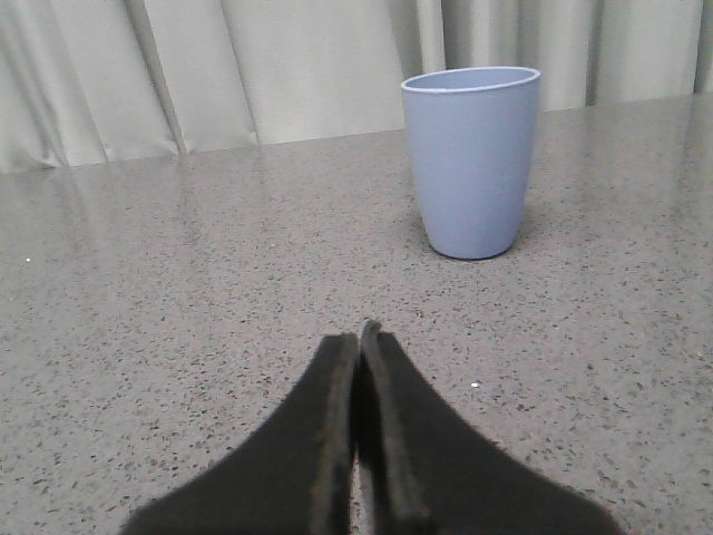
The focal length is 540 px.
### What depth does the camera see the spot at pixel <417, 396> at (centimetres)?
8.9cm

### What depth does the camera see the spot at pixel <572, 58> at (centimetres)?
66.3cm

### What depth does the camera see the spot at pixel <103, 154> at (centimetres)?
66.4cm

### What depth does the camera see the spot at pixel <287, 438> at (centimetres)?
7.5cm

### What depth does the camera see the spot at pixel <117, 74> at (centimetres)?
62.1cm

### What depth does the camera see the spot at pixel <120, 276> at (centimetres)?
36.7cm

